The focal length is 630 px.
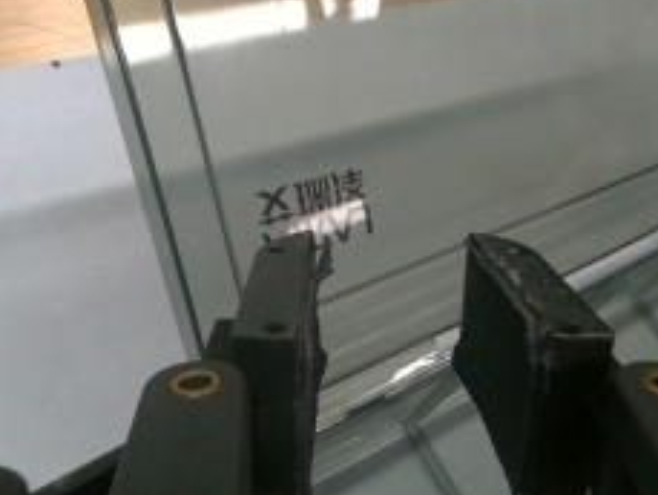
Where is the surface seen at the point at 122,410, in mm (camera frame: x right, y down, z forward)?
(-49, 39, 146)

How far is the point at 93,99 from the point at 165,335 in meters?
0.086

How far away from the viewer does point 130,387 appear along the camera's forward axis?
5.90 inches

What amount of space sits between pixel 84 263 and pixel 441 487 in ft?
0.359

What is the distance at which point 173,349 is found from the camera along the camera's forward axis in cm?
15.8

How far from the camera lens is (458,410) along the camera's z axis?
166 millimetres

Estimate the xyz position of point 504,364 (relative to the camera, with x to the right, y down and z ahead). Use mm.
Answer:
(23, 16, 82)

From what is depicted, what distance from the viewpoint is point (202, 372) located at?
70mm

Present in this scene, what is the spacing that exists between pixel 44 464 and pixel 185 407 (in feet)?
0.294

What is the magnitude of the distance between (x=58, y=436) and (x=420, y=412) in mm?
88

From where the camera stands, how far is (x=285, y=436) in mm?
75

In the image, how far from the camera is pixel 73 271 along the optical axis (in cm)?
16.4

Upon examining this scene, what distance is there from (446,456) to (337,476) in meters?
0.030

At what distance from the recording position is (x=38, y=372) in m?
0.147

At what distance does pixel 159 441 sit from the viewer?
0.199ft

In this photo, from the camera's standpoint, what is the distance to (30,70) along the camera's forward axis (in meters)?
0.200

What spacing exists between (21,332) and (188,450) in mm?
110

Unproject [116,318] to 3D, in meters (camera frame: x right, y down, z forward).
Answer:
(-0.055, 0.018, 0.160)
